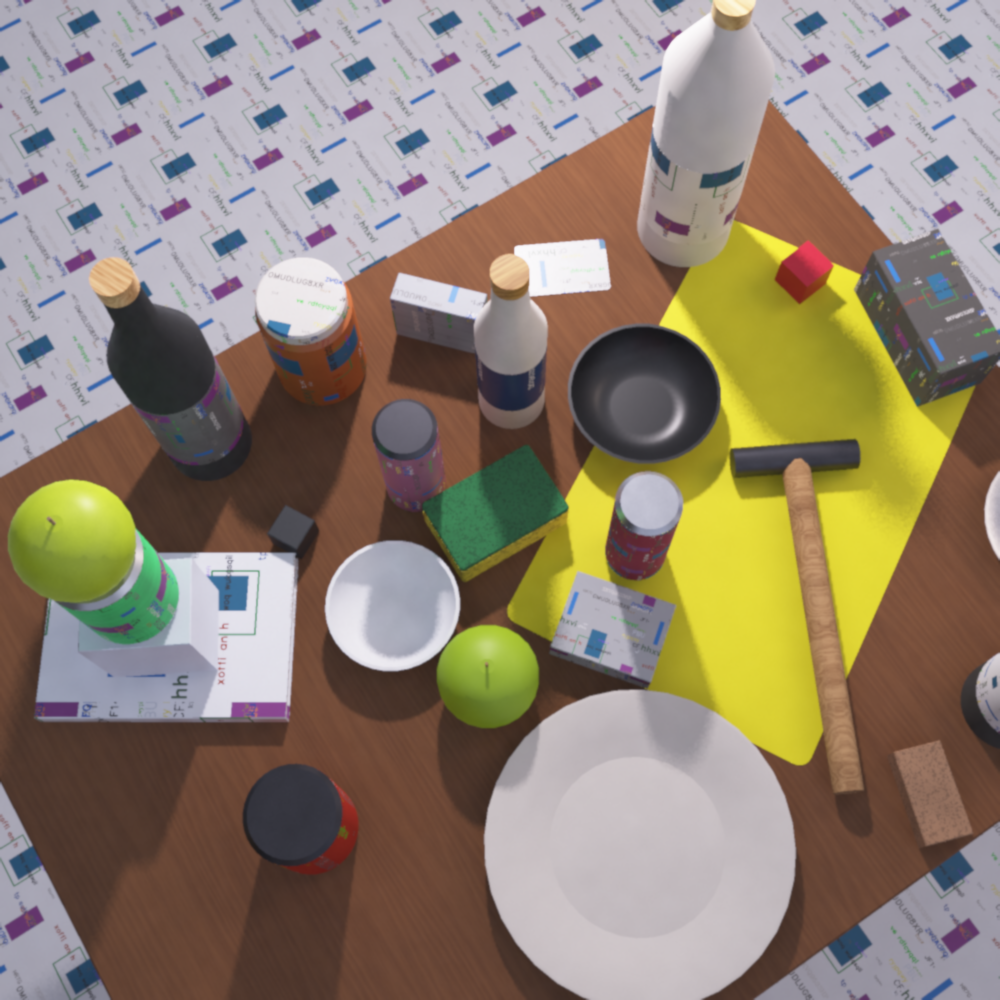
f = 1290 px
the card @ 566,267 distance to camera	122.0 cm.
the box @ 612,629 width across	8.6 cm.
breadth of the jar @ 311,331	7.7 cm.
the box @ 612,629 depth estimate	107.4 cm.
